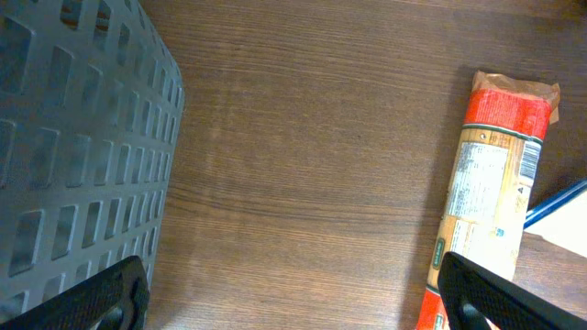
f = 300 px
Input: The grey slotted basket @ (x=93, y=91) — how much sideways and how much up or down to line up? A rough figure will do.
Output: About 12 cm left and 3 cm up.
